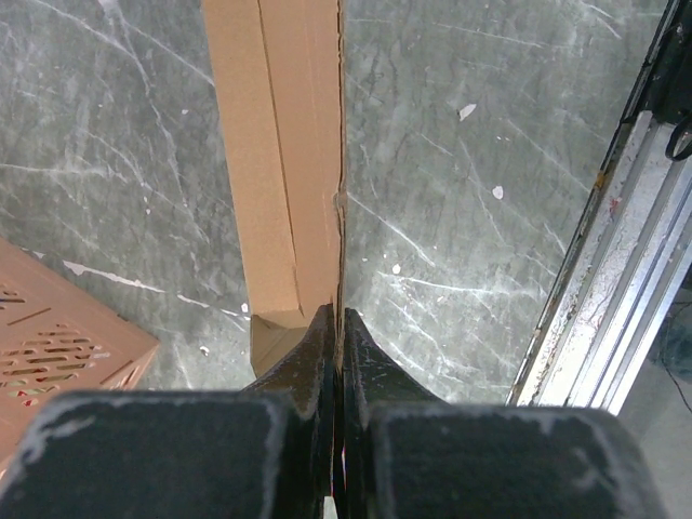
**Question:** what is distance of the spot at pixel (x=29, y=349) to the camera
Roughly is fine. Write numbers in words.
**Answer:** Thirty centimetres.

**Question:** Verify: the spot at pixel (x=492, y=420) has smaller depth from the camera than the spot at pixel (x=171, y=170).
**Answer:** Yes.

**Question:** What's the distance to the spot at pixel (x=535, y=137) from the camera position? Roughly is fine. Write numbers in words.
**Answer:** Thirty-four centimetres.

**Question:** Next: the spot at pixel (x=43, y=335) or the spot at pixel (x=161, y=283), which is closer to the camera?
**Answer:** The spot at pixel (x=43, y=335).

**Question:** Depth to the spot at pixel (x=398, y=82), please. Roughly is fine. Write numbers in words.
**Answer:** Thirty-four centimetres.

**Question:** Say how far the spot at pixel (x=161, y=283) is from the spot at pixel (x=171, y=170). Roughly is fine. Write numbers in words.
**Answer:** Ten centimetres.

